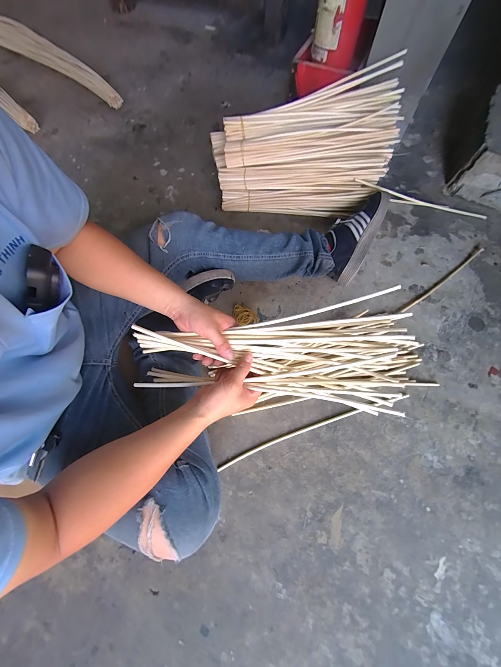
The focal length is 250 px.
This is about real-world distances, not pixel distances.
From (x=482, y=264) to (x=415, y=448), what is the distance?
55.2cm

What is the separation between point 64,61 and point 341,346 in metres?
1.511

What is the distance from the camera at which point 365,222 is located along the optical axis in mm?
625

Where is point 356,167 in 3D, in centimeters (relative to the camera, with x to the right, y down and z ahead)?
(28.4, -44.4, 66.7)

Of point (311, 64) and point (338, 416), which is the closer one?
point (338, 416)

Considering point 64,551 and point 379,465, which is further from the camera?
point 379,465

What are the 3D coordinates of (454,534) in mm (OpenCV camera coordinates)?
(380, 375, 464)

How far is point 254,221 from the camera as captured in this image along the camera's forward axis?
2.579 ft

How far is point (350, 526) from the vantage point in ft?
1.549

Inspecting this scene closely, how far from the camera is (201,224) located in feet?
1.794

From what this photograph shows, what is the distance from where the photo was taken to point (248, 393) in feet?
1.369

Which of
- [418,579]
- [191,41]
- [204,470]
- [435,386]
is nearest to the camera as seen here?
[204,470]

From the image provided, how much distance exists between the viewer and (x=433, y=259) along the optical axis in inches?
27.52

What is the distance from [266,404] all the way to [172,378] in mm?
213

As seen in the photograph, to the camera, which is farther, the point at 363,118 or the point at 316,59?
the point at 316,59

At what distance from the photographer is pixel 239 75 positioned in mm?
1058

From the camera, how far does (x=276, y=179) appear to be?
27.91 inches

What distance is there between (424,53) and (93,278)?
3.578ft

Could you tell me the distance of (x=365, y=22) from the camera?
2.658 feet

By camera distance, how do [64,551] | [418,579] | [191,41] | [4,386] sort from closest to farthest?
[4,386], [64,551], [418,579], [191,41]

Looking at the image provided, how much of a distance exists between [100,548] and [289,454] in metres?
0.391

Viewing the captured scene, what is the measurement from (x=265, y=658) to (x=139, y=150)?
134.6 centimetres

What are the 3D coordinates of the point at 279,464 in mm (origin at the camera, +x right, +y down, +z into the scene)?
(60, 271, 514)
